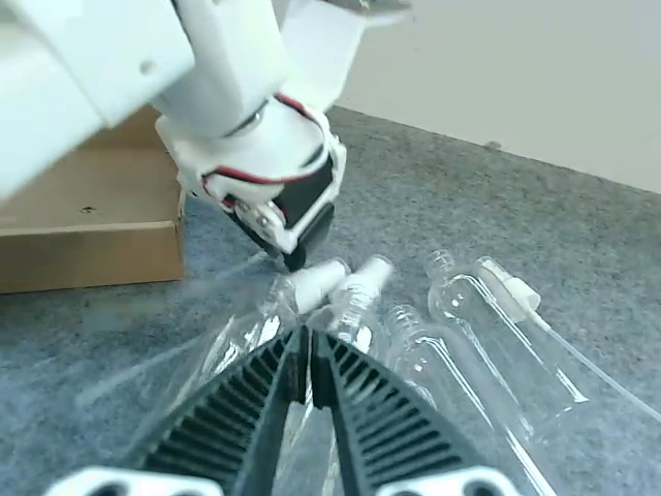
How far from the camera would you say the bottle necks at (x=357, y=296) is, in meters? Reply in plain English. From where the picture was taken, the bottle necks at (x=357, y=296) is about 0.258 m away.
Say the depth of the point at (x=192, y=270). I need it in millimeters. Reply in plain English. The point at (x=192, y=270) sits 269 mm from the camera.
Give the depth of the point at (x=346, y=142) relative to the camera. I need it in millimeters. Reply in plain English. The range from the camera to the point at (x=346, y=142) is 404 mm.
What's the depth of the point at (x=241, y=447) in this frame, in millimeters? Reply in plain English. From where the picture was taken, the point at (x=241, y=447) is about 85 mm away.
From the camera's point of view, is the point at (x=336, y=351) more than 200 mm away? no
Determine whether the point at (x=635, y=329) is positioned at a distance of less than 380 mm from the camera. yes
